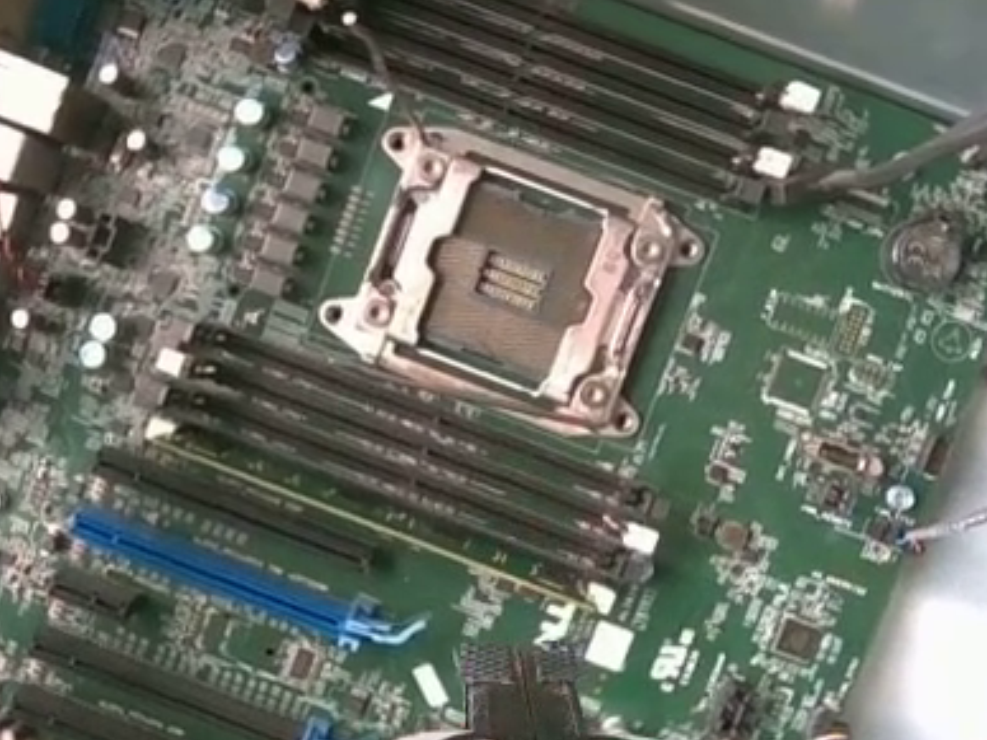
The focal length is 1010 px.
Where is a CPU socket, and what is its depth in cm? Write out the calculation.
Pixel: (515, 275)
Edge pixels: (379, 236), (642, 329)
Size in the image = sqrt((642 - 379)^2 + (329 - 236)^2) = 279 px
True size: about 8.5 cm
Depth = focal length * true size / size in the image = 1010 * 8.5 / 279 = 30.8 cm
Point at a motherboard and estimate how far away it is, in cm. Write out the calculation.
Pixel: (428, 336)
Edge pixels: (11, 311), (891, 582)
Size in the image = sqrt((891 - 11)^2 + (582 - 311)^2) = 921 px
True size: about 28.4 cm
Depth = focal length * true size / size in the image = 1010 * 28.4 / 921 = 31.1 cm
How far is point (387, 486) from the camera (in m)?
0.313
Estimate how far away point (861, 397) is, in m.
0.308
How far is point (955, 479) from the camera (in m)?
0.315
